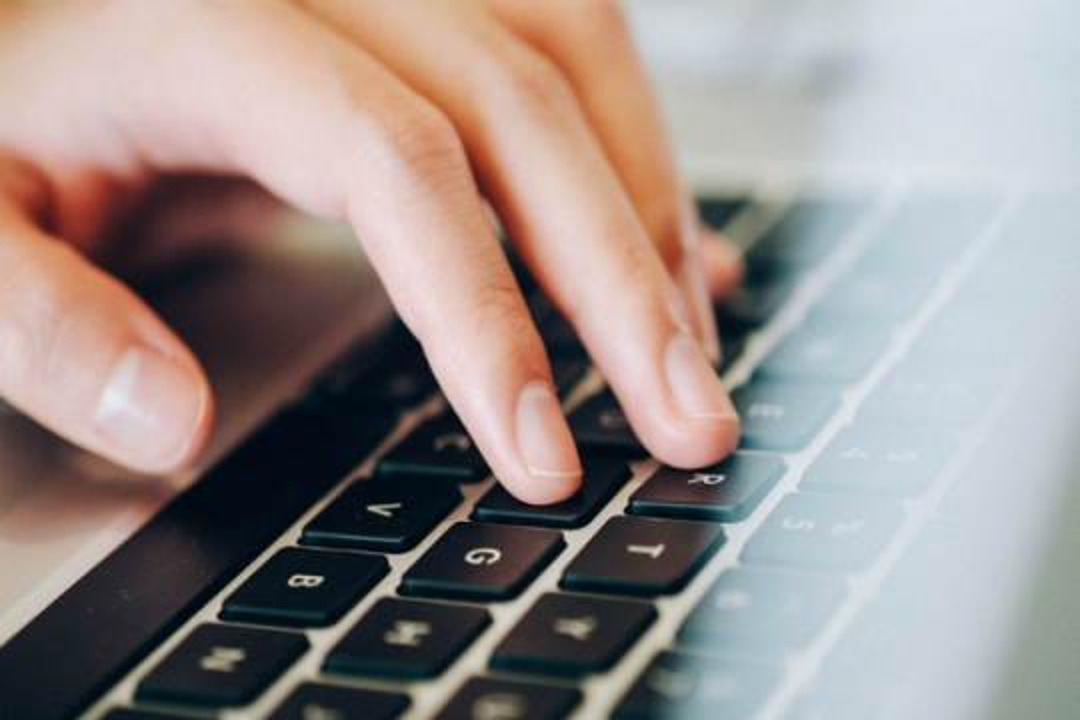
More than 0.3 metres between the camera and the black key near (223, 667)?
No
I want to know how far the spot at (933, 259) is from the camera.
0.278 metres
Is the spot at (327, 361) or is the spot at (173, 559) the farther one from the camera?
The spot at (327, 361)
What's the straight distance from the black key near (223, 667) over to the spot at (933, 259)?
0.119 metres
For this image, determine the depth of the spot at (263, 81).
0.259 metres
